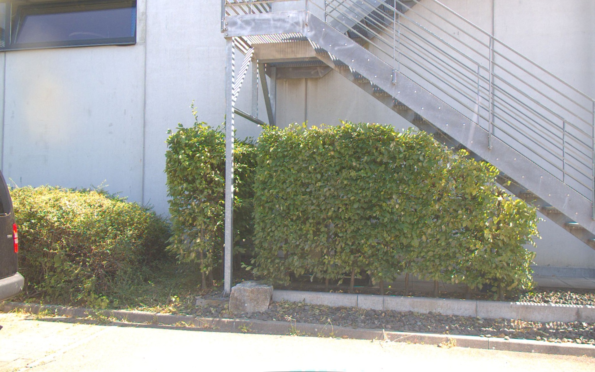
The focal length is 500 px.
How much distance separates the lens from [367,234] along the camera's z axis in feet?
18.3

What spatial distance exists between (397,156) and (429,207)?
64cm

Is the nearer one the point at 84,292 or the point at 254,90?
the point at 84,292

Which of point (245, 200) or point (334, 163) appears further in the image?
point (245, 200)

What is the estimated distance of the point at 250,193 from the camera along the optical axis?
692 centimetres

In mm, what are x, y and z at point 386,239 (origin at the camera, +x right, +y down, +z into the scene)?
(936, 601, 5540)

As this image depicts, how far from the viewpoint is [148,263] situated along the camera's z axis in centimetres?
696

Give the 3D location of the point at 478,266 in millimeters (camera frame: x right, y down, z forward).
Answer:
(1897, 861, 5402)

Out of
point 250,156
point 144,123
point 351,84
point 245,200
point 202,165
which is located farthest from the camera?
point 144,123

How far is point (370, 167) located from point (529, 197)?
2.13 meters

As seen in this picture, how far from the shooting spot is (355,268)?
576cm

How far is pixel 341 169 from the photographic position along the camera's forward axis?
5674 mm

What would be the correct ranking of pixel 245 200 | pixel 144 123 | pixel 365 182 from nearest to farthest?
pixel 365 182 → pixel 245 200 → pixel 144 123

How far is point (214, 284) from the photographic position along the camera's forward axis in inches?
261

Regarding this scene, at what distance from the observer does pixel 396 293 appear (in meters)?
5.78

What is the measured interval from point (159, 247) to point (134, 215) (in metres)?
0.78

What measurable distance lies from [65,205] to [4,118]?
4.25m

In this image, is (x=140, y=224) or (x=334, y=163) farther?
(x=140, y=224)

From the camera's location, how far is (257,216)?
23.7 ft

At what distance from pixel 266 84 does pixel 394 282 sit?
11.0 ft

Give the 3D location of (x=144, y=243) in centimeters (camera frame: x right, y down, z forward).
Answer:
(-218, 80, 693)

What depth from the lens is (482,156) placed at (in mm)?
5585

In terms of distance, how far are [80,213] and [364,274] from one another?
3.60m
